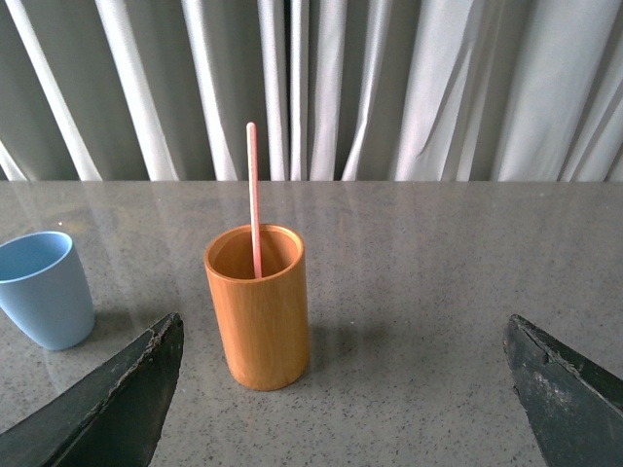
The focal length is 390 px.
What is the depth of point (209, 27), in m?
0.569
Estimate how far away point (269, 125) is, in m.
0.664
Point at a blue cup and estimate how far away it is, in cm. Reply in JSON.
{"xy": [46, 301], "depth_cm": 34.8}
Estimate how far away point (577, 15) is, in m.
0.523
